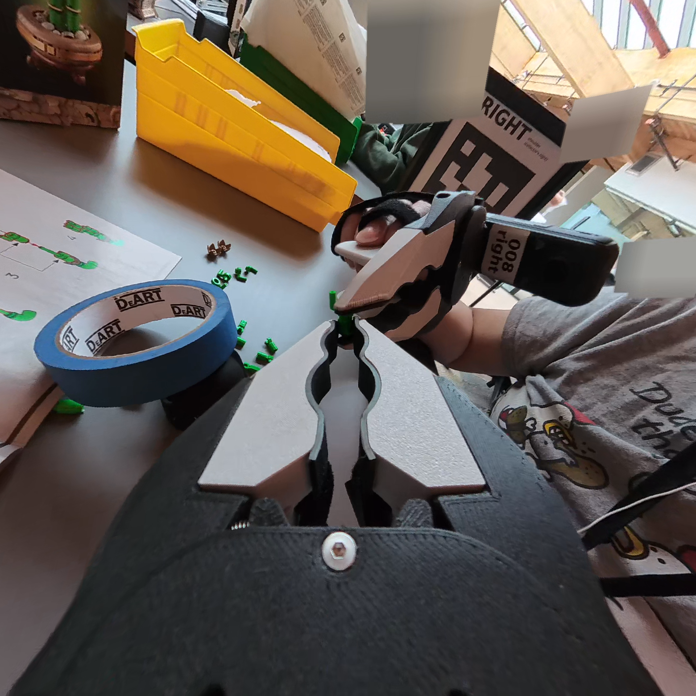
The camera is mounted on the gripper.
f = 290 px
Operator: how far is it the blue tape roll @ [135, 339] to the counter @ [113, 177]
A) 432 mm B) 895 mm C) 208 mm
Robot: C) 208 mm
Operator: So which is further, the point at [673, 84] or the blue tape roll @ [135, 339]?
A) the point at [673, 84] B) the blue tape roll @ [135, 339]
Robot: A) the point at [673, 84]
Operator: How far is the point at [226, 98] from the point at [110, 243]?
A) 475 mm B) 233 mm
Robot: B) 233 mm
